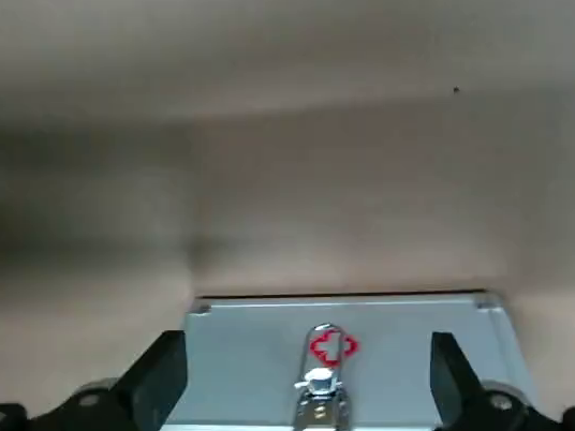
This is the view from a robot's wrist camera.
The forward offset of the metal clasp from the gripper's fingertips along the approach axis is 0.072m.
To face the metal clasp head-on, the hand should translate 0.001m to the right and 0.076m down.
